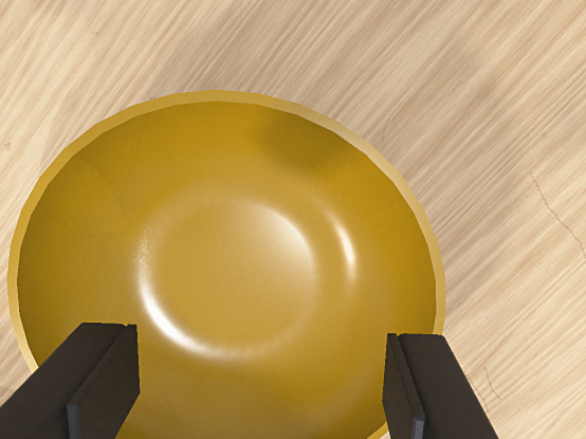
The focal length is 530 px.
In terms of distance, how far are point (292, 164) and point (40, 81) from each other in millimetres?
89

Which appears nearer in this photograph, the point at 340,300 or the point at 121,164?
the point at 121,164

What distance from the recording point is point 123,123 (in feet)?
0.49

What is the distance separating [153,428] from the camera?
0.19m

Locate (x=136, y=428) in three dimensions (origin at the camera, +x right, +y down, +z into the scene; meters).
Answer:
(-0.055, 0.074, 0.190)

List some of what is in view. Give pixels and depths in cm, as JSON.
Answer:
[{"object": "bowl", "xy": [231, 277], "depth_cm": 19.6}]

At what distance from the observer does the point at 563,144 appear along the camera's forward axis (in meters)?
0.18

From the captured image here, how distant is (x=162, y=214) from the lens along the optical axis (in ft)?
0.62

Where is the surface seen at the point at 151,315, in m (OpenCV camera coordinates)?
(-0.053, 0.036, 0.200)

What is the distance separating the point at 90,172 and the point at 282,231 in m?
0.07

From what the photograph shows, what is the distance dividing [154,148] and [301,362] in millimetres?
96

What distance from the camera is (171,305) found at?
20.0 centimetres

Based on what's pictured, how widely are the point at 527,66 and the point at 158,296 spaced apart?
15.2 cm

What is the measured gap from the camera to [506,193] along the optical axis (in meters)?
0.19

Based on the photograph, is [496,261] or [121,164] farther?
[496,261]

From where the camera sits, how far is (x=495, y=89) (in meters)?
0.18

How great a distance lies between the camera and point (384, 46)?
175mm

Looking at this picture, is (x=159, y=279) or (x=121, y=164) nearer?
(x=121, y=164)
